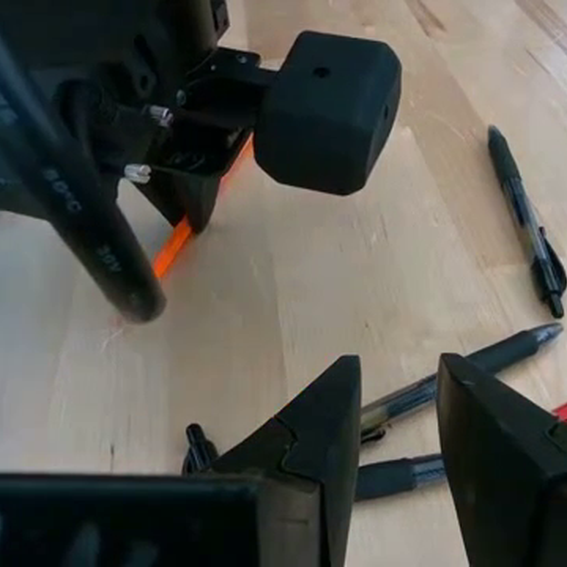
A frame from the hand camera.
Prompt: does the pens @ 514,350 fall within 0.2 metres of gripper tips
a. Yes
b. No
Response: a

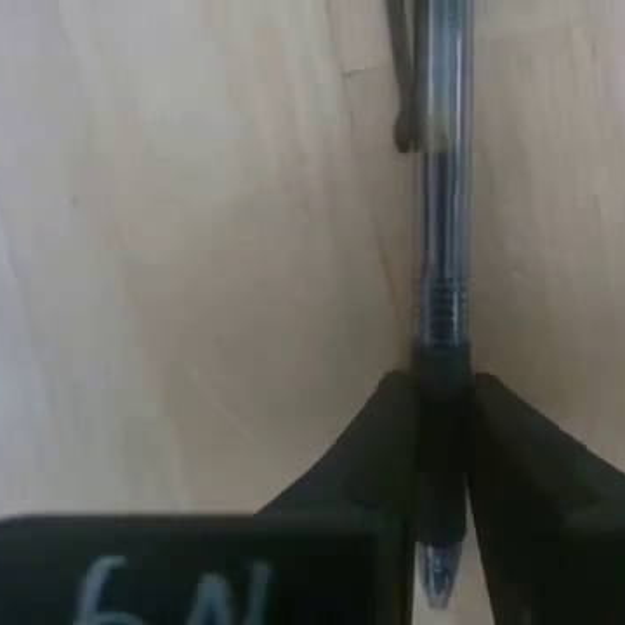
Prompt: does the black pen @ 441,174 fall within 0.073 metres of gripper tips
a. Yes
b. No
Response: a

